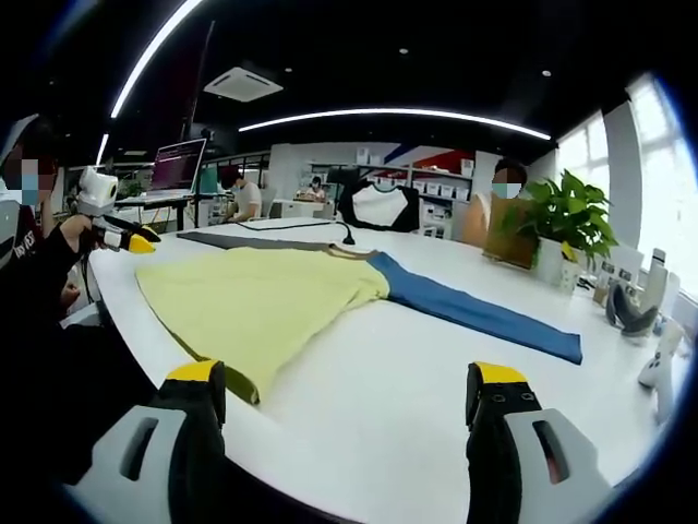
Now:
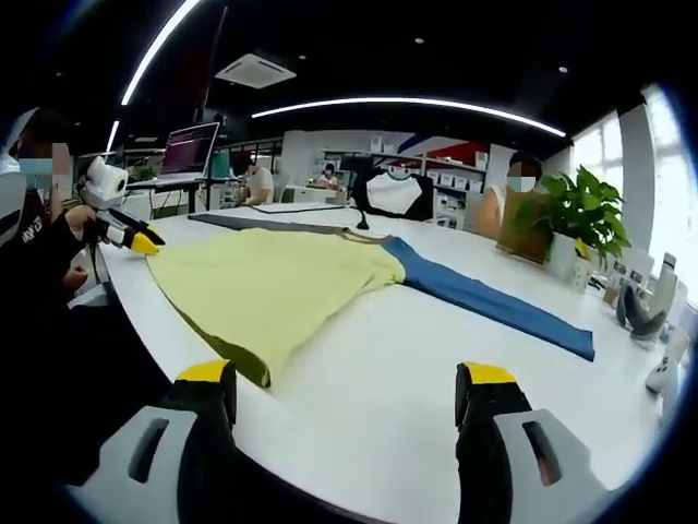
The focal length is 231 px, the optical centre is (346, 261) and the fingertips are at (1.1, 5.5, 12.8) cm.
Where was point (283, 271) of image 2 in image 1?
[269, 290]
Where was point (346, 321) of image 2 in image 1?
[330, 339]
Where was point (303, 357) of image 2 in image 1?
[291, 374]
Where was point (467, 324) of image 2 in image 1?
[453, 336]
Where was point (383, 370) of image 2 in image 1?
[367, 385]
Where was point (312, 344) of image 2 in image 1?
[299, 362]
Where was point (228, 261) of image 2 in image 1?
[216, 281]
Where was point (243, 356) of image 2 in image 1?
[232, 375]
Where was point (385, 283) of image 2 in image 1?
[369, 299]
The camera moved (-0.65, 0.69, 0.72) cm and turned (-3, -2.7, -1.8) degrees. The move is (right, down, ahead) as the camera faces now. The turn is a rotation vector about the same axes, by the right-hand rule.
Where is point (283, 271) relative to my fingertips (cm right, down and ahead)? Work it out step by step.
Same point in image 1: (269, 290)
Lens distortion: small
Without the rotation = (269, 290) rotated by (3, 2.7, 1.8) degrees = (281, 275)
Disparity in y = 275 − 271 = 4 px, too small to triangulate
Depth ≈ 29.1 cm
Right of the camera ≈ -8.2 cm
Down from the camera ≈ 1.3 cm
From the fingertips = (right, down, depth) − fingertips = (-8.2, 1.3, 29.1) − (1.1, 5.5, 12.8) = (-9.3, -4.2, 16.3) cm
Between the fingers? no
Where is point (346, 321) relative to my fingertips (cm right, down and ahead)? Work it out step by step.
Same point in image 1: (330, 339)
Lens distortion: small
Without the rotation = (330, 339) rotated by (3, 2.7, 1.8) degrees = (339, 325)
Disparity in x = 339 − 346 = -7 px, too small to triangulate
Depth ≈ 20.7 cm
Right of the camera = (x − centre x) × depth / focal length = (346 − 346) × 20.7 / 231 = 0.0 cm
Down from the camera = (y − centre y) × depth / focal length = (321 − 261) × 20.7 / 231 = 5.4 cm
From the fingertips = (right, down, depth) − fingertips = (0.0, 5.4, 20.7) − (1.1, 5.5, 12.8) = (-1.1, -0.1, 7.9) cm
Between the fingers? no
